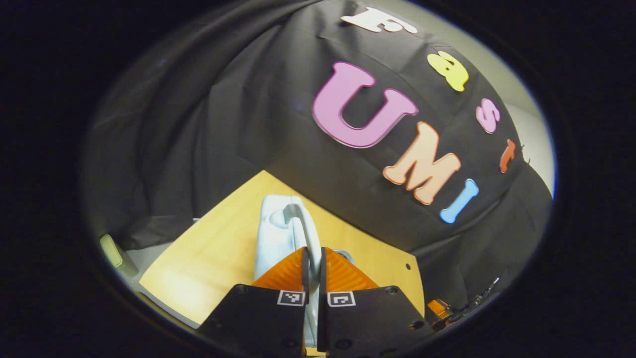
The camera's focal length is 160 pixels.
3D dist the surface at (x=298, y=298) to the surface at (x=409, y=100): 58.8 centimeters.
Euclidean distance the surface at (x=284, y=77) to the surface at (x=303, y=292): 62.3 centimeters.
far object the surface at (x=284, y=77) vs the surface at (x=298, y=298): The surface at (x=284, y=77).
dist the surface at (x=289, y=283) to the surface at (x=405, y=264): 91.4 centimeters.
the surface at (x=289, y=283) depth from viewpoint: 7.7 centimeters.
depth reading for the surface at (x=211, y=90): 43.5 centimeters.
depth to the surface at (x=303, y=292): 6.3 centimeters.
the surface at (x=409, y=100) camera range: 39.6 centimeters.
